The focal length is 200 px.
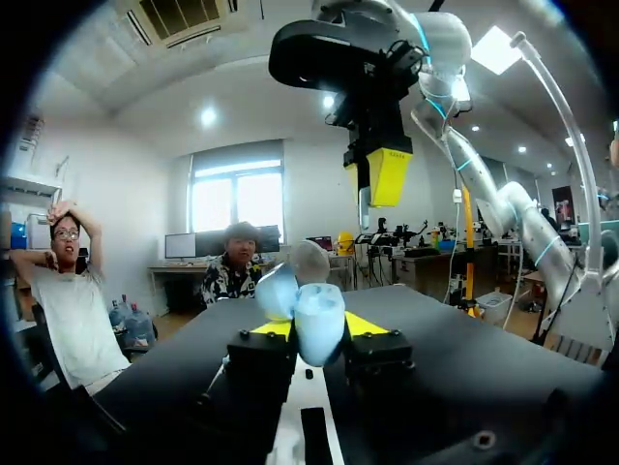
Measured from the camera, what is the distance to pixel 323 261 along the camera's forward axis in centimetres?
132.5

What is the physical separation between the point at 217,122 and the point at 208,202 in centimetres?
123.2

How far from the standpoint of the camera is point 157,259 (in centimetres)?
215.7

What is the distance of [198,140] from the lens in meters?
2.352

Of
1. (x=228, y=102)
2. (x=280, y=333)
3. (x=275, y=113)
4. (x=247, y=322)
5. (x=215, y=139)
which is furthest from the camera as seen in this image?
(x=215, y=139)

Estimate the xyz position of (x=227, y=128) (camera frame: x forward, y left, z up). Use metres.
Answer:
(2.273, 1.226, 1.467)

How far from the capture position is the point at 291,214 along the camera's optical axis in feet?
9.064

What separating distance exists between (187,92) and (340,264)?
275.3 cm

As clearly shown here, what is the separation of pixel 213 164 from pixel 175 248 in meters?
1.407

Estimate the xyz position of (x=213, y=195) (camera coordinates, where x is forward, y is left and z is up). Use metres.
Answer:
(2.788, 1.617, 0.642)

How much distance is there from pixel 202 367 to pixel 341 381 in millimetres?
220

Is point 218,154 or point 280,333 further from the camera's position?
point 218,154

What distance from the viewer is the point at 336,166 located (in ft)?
9.162

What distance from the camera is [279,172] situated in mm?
2826

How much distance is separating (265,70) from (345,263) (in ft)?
7.748

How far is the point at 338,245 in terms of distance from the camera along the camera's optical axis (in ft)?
7.941

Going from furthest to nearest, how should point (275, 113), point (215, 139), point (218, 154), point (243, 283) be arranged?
point (218, 154) > point (215, 139) > point (275, 113) > point (243, 283)

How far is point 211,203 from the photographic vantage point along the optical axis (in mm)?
2781

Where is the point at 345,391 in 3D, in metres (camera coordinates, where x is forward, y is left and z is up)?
(0.196, -0.033, -0.190)

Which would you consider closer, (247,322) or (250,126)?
(247,322)

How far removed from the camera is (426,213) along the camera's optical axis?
2722mm

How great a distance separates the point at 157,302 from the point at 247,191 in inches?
82.54

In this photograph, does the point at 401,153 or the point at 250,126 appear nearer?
the point at 401,153
